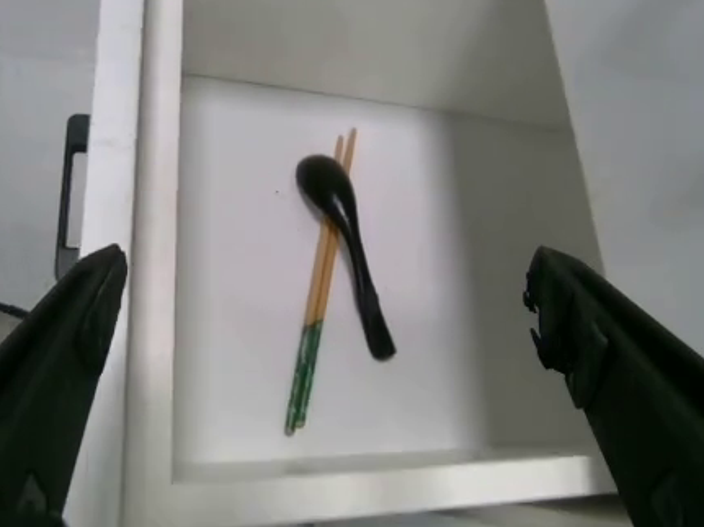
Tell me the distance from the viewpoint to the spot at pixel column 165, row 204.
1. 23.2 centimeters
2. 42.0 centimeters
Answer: 1
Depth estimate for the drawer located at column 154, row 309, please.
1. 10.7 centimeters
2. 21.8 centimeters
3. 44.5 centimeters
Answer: 2
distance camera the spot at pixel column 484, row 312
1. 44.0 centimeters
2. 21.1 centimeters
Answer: 1
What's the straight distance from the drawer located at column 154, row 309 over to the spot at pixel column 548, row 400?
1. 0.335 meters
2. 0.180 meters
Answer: 1
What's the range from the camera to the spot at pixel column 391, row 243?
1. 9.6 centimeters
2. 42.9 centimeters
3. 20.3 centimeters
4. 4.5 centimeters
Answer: 2
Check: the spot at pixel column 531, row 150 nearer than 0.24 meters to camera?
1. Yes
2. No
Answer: 2
